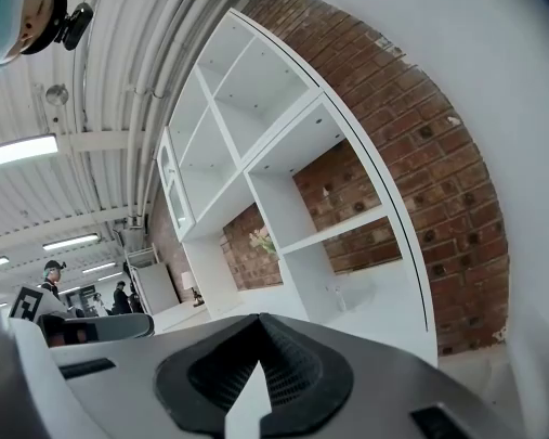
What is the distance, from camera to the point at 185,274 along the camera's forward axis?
1559 mm

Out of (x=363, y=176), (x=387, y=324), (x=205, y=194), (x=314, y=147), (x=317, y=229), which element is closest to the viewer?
(x=387, y=324)

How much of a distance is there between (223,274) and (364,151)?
1016 mm

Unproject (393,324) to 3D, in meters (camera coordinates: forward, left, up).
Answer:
(0.280, -0.271, -0.225)

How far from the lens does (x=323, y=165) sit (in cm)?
63.3

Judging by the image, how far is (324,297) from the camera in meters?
0.468

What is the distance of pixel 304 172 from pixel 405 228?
0.502 metres

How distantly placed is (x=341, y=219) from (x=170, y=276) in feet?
10.249

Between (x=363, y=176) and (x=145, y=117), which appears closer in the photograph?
(x=363, y=176)

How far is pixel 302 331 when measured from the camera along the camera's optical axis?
76 mm

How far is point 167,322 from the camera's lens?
1165 mm

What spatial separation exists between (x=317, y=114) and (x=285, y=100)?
0.378 m

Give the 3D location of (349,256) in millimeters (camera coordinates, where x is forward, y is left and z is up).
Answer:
(617, -300, -142)

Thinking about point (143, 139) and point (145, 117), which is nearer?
point (145, 117)

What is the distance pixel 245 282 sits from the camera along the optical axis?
108.6cm

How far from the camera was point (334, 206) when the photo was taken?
632 mm

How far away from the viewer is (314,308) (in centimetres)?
42.0

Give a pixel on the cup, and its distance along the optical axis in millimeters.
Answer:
[340,297], 493 millimeters
